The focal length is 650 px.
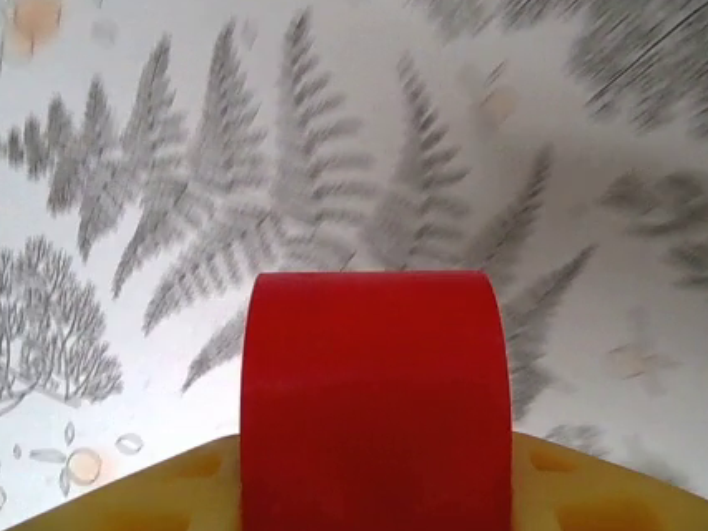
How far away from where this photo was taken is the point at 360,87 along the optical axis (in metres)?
0.17

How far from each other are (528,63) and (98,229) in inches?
4.76

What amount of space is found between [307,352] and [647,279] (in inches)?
4.70

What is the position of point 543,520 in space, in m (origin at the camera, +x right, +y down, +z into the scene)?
(0.020, 0.026, 0.069)

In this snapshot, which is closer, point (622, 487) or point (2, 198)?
point (622, 487)

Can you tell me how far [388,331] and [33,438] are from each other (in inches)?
5.35

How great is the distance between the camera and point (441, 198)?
0.17 metres

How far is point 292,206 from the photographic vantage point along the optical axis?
6.65 inches

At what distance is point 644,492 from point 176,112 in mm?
141

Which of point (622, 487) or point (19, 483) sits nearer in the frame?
point (622, 487)

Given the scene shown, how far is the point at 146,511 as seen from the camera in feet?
0.24

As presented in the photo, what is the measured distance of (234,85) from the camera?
0.17 m

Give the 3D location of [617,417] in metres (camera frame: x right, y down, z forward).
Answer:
(0.068, 0.039, 0.167)

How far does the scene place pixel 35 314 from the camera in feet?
0.57

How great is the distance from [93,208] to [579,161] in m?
0.13

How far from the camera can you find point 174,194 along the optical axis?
17.0 cm

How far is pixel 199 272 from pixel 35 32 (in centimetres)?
7.9

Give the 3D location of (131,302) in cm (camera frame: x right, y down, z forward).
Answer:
(-5.8, 1.0, 17.2)

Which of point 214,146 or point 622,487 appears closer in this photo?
point 622,487

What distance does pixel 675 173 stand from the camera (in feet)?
0.54

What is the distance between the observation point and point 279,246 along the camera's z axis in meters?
0.17
